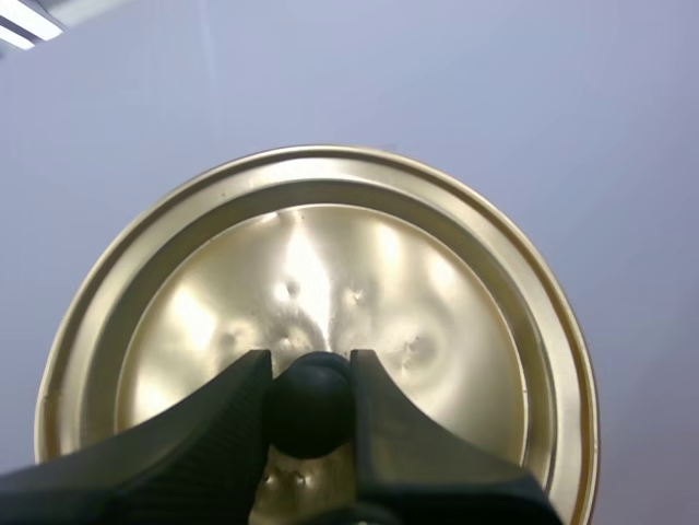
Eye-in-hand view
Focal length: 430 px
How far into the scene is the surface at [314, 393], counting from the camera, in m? The surface at [314, 393] sits about 0.116 m away.
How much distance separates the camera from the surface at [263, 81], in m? It's about 0.369 m away.
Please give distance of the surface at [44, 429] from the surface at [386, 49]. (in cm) I get 36.2 cm.
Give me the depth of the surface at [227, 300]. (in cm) About 14.9 cm from the camera.
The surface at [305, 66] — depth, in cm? That's 37.1 cm.
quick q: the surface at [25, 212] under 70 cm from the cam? Yep
